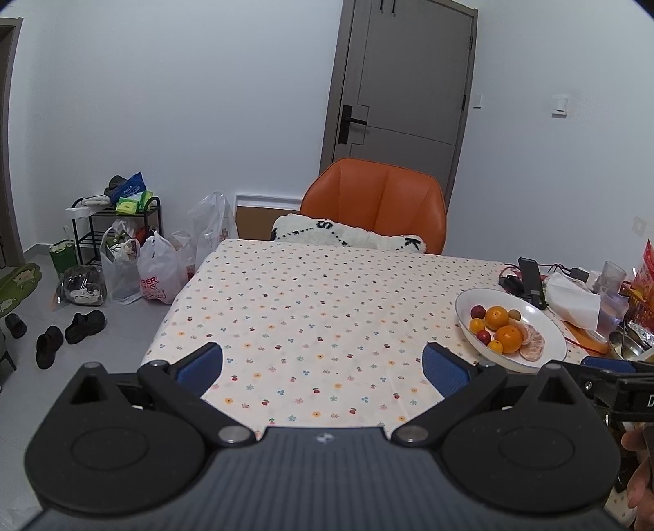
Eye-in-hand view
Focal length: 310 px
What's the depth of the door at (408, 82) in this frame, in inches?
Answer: 59.3 inches
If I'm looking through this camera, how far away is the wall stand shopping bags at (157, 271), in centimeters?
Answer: 137.6 centimeters
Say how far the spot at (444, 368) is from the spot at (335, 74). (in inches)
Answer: 70.3 inches
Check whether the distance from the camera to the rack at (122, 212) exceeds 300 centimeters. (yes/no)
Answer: no
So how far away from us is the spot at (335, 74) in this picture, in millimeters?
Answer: 1463 millimeters
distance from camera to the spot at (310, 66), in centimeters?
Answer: 143.5 centimeters
